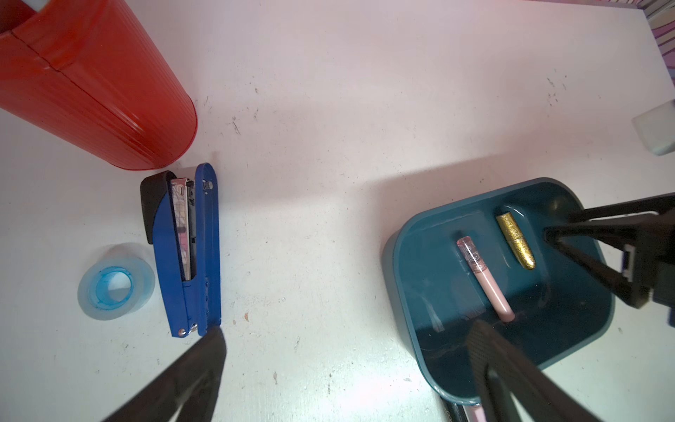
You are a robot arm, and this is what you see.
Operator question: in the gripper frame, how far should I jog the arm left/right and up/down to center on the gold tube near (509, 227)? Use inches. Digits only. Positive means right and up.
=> 8.6, -2.7
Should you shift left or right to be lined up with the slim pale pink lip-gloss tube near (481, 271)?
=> right
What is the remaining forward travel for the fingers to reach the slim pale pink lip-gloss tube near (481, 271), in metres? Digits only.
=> 0.159
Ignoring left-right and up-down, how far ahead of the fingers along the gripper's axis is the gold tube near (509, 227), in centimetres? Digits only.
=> 19.3
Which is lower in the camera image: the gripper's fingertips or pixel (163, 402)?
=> pixel (163, 402)
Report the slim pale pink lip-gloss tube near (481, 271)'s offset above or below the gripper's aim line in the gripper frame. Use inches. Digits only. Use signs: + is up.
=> -4.1
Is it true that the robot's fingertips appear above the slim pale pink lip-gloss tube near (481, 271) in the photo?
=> no
